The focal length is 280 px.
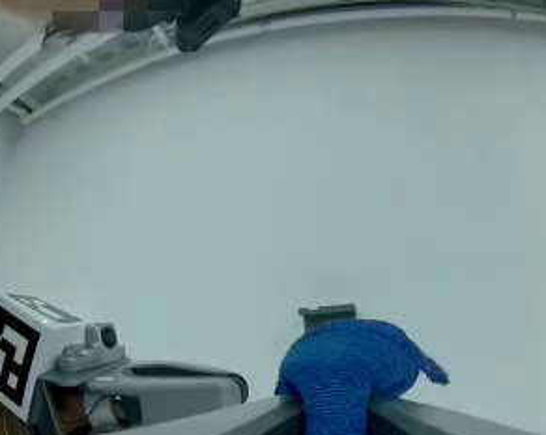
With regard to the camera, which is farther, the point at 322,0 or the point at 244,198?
the point at 322,0

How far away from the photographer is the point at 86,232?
1321 millimetres

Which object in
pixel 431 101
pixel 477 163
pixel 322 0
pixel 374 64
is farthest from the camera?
pixel 322 0

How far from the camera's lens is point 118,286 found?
1147 millimetres

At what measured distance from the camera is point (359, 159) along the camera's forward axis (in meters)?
1.037

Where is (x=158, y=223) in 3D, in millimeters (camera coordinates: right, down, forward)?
(-483, 17, 1197)

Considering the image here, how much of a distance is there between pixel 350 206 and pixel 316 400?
93.0 cm

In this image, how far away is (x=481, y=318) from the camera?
70.0cm

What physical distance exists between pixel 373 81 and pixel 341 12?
1.586ft

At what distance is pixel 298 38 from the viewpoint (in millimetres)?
1409

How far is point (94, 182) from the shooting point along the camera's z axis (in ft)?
4.700

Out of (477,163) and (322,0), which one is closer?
(477,163)

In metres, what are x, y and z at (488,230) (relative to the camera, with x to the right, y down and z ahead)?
(0.740, 0.026, 0.795)

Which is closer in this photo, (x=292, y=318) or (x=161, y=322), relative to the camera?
(x=292, y=318)

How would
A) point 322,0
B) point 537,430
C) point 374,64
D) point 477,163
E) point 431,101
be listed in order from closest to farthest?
point 537,430 < point 477,163 < point 431,101 < point 374,64 < point 322,0

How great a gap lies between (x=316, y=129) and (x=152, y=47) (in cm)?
118.3

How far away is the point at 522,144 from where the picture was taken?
2.854ft

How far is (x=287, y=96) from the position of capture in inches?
49.56

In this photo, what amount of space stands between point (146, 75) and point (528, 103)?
2.041 metres

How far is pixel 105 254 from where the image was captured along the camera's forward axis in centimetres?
123.1

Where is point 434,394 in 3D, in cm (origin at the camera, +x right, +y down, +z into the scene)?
(47.9, 54.6, 66.2)

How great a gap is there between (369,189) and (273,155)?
40.6 cm

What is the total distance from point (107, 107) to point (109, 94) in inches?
4.85
